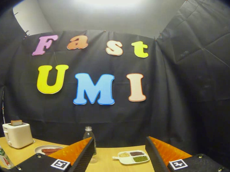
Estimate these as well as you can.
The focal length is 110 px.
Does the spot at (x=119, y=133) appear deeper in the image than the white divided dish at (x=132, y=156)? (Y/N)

Y

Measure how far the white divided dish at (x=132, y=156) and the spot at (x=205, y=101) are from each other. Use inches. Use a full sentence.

The distance from the white divided dish at (x=132, y=156) to the spot at (x=205, y=101) is 26.1 in.

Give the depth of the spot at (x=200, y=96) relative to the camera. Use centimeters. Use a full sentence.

Looking through the camera, the spot at (x=200, y=96) is about 59.7 cm away.

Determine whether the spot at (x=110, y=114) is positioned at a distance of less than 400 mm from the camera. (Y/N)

N

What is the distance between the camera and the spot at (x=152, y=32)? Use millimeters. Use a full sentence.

Along the camera's viewing axis, the spot at (x=152, y=32) is 1189 mm out.

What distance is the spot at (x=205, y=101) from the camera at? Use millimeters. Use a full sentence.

From where the picture was taken, the spot at (x=205, y=101) is about 551 mm away.

